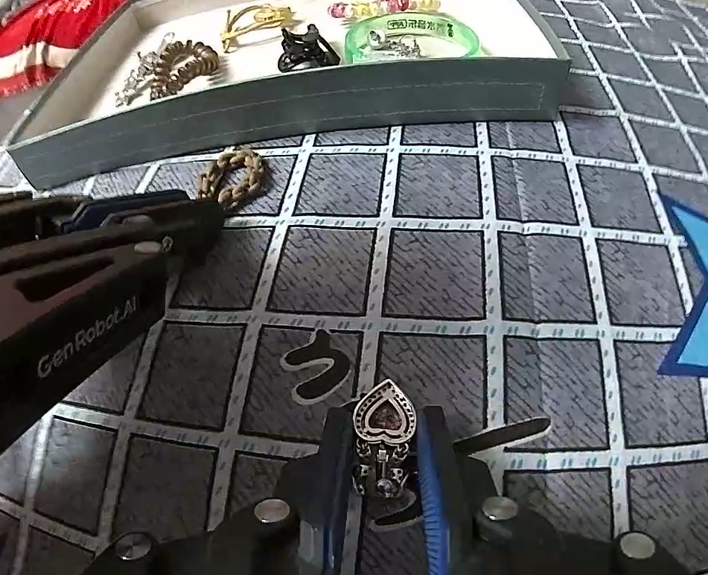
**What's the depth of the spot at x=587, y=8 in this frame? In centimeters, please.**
28.0 cm.

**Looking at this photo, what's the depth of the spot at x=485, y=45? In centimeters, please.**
Depth: 24.2 cm.

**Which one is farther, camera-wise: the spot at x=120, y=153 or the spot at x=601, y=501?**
The spot at x=120, y=153, I'd say.

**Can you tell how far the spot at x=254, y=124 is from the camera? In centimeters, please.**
About 19.8 cm from the camera.

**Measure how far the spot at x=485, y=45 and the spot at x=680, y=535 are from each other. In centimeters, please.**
It comes to 26.6 cm.

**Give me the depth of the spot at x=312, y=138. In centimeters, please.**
About 20.3 cm.

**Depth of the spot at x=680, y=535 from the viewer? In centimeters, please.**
9.6 cm.

